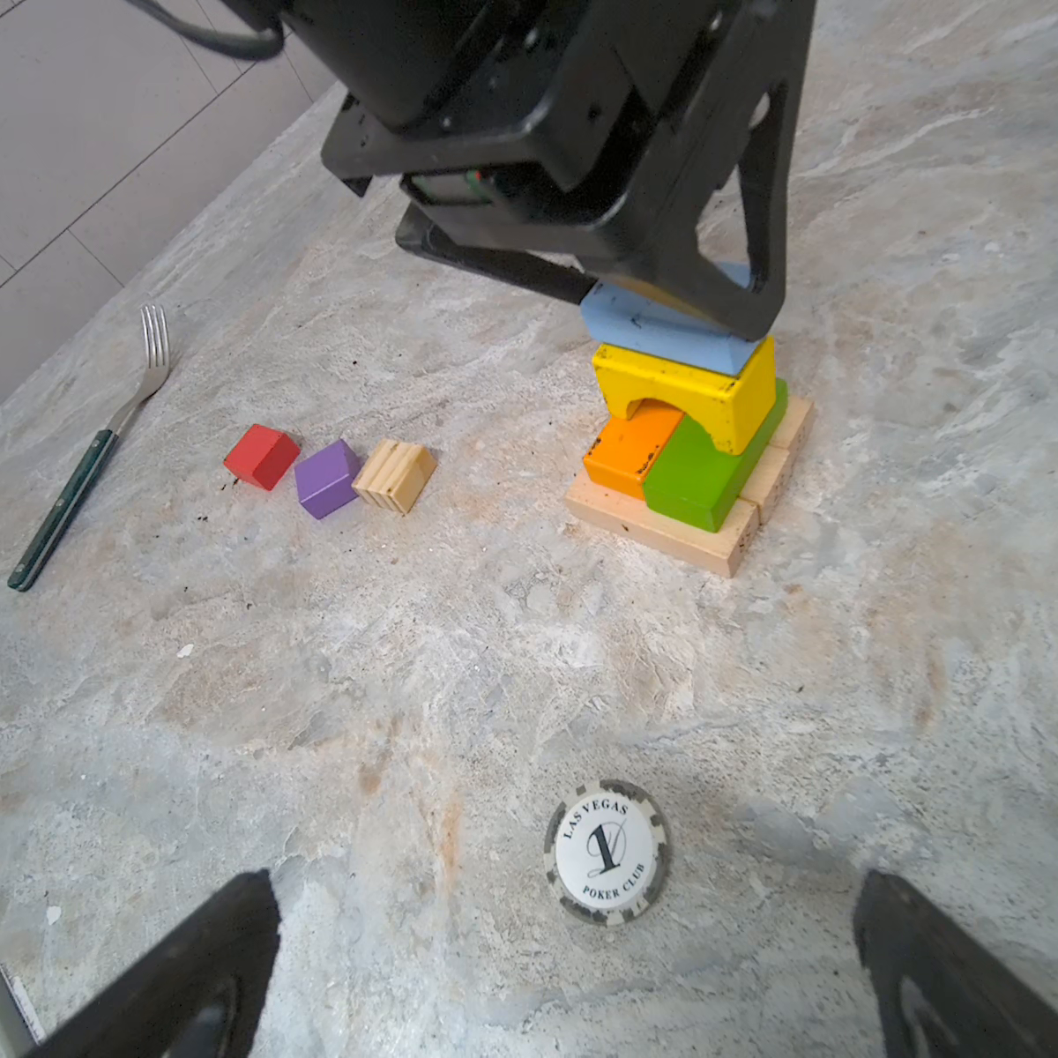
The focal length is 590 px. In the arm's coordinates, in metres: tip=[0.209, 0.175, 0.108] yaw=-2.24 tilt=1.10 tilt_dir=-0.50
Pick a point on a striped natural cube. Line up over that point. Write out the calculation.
Striped natural cube: pixel (395, 477)
Where the gripper would land: (661, 955)
Gap right in the image ≈ -0.107 m
Gap up in the image ≈ 0.188 m
Image right, in the arm's axes = (cos(yaw), sin(yaw)) = (cos(-2.24), sin(-2.24)) = (-0.620, -0.784)
Image up, in the arm's axes = (-sin(yaw), cos(yaw)) = (0.784, -0.620)
Move = gap right × image right + gap up × image up = -0.107 × (-0.620, -0.784) + 0.188 × (0.784, -0.620) = (0.214, -0.033) m
New position = tip + move = (0.209, 0.175) + (0.214, -0.033) = (0.423, 0.142) m
Length of the move = √(0.214² + (-0.033)²) = 0.217 m
Lined up before the move (within 0.02 m)? 0.217 ≥ 0.02, so no
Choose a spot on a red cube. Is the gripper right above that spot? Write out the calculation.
Red cube: pixel (263, 457)
Where the gripper would land: (661, 955)
Gap right in the image ≈ -0.197 m
Gap up in the image ≈ 0.229 m
Image right, in the arm's axes = (cos(yaw), sin(yaw)) = (cos(-2.24), sin(-2.24)) = (-0.620, -0.784)
Image up, in the arm's axes = (-sin(yaw), cos(yaw)) = (0.784, -0.620)
Move = gap right × image right + gap up × image up = -0.197 × (-0.620, -0.784) + 0.229 × (0.784, -0.620) = (0.302, 0.012) m
New position = tip + move = (0.209, 0.175) + (0.302, 0.012) = (0.511, 0.187) m
Length of the move = √(0.302² + 0.012²) = 0.302 m
Lined up (within 0.02 m)? 0.302 ≥ 0.02, so no
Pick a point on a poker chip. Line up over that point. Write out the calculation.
Poker chip: pixel (607, 852)
Where the gripper would land: (661, 955)
Gap right in the image ≈ -0.014 m
Gap up in the image ≈ 0.027 m
Image right, in the arm's axes = (cos(yaw), sin(yaw)) = (cos(-2.24), sin(-2.24)) = (-0.620, -0.784)
Image up, in the arm's axes = (-sin(yaw), cos(yaw)) = (0.784, -0.620)
Move = gap right × image right + gap up × image up = -0.014 × (-0.620, -0.784) + 0.027 × (0.784, -0.620) = (0.030, -0.006) m
New position = tip + move = (0.209, 0.175) + (0.030, -0.006) = (0.239, 0.169) m
Length of the move = √(0.030² + (-0.006)²) = 0.031 m
Lined up before the move (within 0.02 m)? 0.031 ≥ 0.02, so no
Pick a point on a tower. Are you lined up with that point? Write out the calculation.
Tower: pixel (690, 459)
Where the gripper would land: (661, 955)
Gap right in the image ≈ 0.032 m
Gap up in the image ≈ 0.143 m
Image right, in the arm's axes = (cos(yaw), sin(yaw)) = (cos(-2.24), sin(-2.24)) = (-0.620, -0.784)
Image up, in the arm's axes = (-sin(yaw), cos(yaw)) = (0.784, -0.620)
Move = gap right × image right + gap up × image up = 0.032 × (-0.620, -0.784) + 0.143 × (0.784, -0.620) = (0.092, -0.114) m
New position = tip + move = (0.209, 0.175) + (0.092, -0.114) = (0.301, 0.061) m
Length of the move = √(0.092² + (-0.114)²) = 0.146 m
Lined up (within 0.02 m)? 0.146 ≥ 0.02, so no
